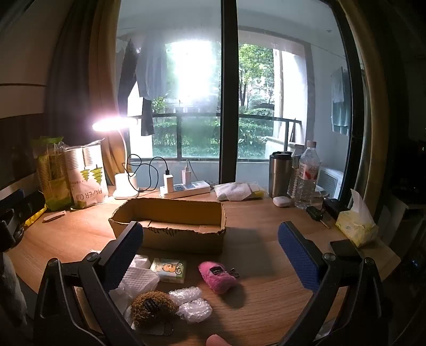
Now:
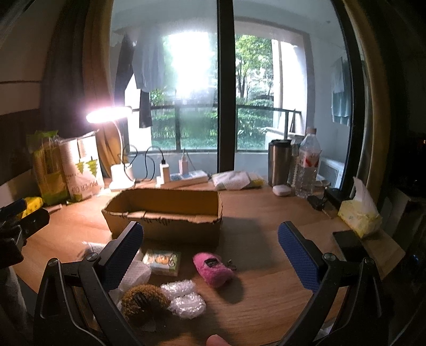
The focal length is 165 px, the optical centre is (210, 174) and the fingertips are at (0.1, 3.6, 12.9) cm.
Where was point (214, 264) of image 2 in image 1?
[219, 272]
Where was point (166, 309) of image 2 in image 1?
[175, 314]
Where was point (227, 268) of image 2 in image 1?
[231, 275]
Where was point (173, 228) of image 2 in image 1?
[179, 238]
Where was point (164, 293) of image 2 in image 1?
[172, 299]
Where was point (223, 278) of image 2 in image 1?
[227, 285]
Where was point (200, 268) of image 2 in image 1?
[206, 275]
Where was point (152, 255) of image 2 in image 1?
[159, 263]
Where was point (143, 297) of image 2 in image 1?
[152, 303]
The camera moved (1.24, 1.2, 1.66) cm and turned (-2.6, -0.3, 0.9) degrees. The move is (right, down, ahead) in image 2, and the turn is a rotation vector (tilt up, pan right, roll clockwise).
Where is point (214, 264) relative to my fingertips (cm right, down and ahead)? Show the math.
Same point in image 1: (219, 272)
Lens distortion: too large to triangulate
Depth by eye ≈ 23.0 cm
Right of the camera ≈ 0.7 cm
Down from the camera ≈ 14.2 cm
Offset = (right, down, depth) − fingertips = (0.7, 14.2, 23.0) − (0.1, 3.6, 12.9) = (0.6, 10.6, 10.1) cm
Is that point where the fingertips would close? no
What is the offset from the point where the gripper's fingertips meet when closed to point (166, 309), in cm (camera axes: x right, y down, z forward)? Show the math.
Same point in image 1: (175, 314)
Lens distortion: too large to triangulate
Depth by eye ≈ 15.8 cm
Right of the camera ≈ -5.8 cm
Down from the camera ≈ 18.1 cm
Offset = (right, down, depth) − fingertips = (-5.8, 18.1, 15.8) − (0.1, 3.6, 12.9) = (-5.9, 14.5, 2.9) cm
Is that point where the fingertips would close? no
